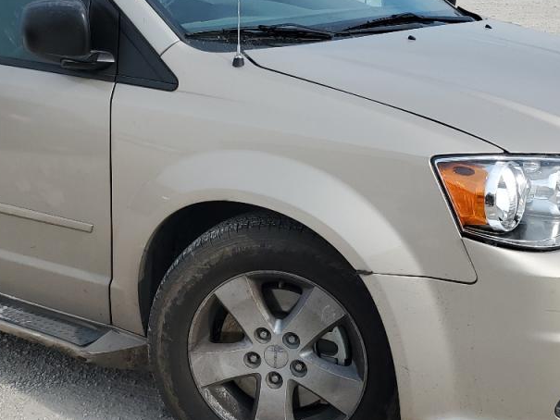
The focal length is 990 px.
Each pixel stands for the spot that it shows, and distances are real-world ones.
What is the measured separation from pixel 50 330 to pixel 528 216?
5.53 ft

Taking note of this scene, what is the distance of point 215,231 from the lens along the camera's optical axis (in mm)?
2968

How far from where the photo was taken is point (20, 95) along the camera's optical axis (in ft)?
10.9

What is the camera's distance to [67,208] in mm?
3285

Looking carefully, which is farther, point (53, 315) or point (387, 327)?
point (53, 315)

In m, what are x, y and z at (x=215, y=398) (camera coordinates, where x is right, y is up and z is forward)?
(-0.20, -0.58, 3.07)

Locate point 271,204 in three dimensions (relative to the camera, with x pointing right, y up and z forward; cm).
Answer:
(-2, 1, 280)

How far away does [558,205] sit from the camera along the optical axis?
2.58m

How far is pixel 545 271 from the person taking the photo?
8.25 ft

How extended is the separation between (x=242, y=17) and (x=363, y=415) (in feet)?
4.52

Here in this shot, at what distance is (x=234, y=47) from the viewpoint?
3110mm

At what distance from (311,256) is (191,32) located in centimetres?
87

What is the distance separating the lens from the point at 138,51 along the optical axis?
311 centimetres

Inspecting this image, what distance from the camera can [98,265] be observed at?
3.29 metres

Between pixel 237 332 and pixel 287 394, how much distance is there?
0.27m

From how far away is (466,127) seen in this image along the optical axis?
104 inches

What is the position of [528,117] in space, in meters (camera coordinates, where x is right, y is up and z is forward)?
(0.66, 0.25, 2.68)

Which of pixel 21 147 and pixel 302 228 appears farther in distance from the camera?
pixel 21 147

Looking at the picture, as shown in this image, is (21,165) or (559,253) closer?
(559,253)

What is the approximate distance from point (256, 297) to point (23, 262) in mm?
1023

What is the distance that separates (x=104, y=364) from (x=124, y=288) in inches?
10.5
